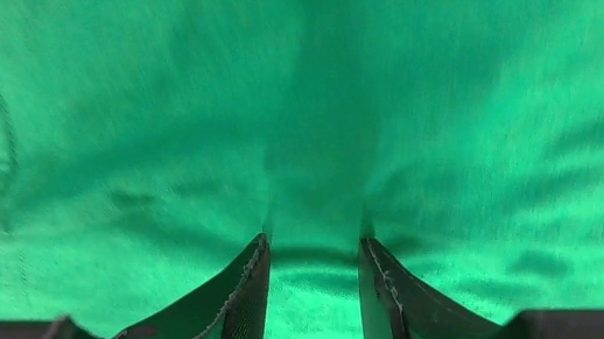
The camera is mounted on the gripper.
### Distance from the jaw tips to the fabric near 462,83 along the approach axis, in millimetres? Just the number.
8

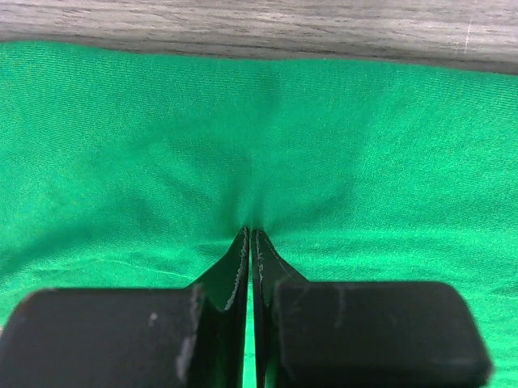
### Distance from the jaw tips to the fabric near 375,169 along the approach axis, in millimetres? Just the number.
6

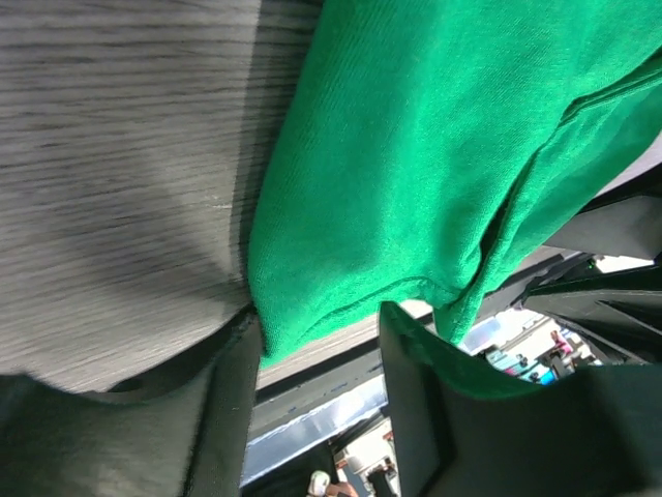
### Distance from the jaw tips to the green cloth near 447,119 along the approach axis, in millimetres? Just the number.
8

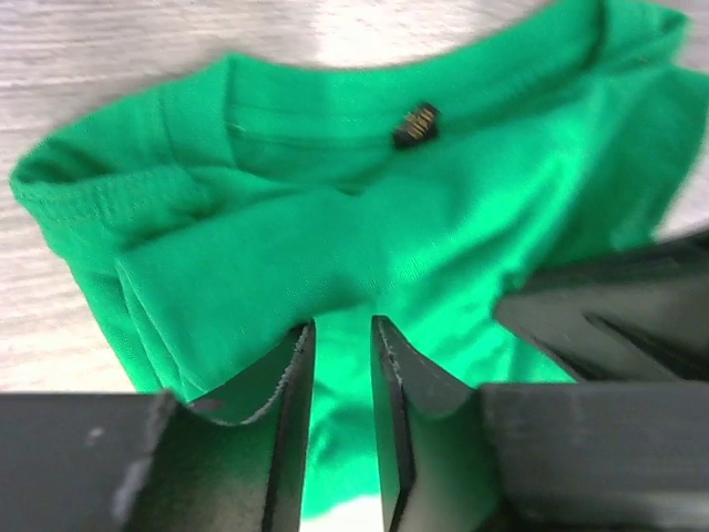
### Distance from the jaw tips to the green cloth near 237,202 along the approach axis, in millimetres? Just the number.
26

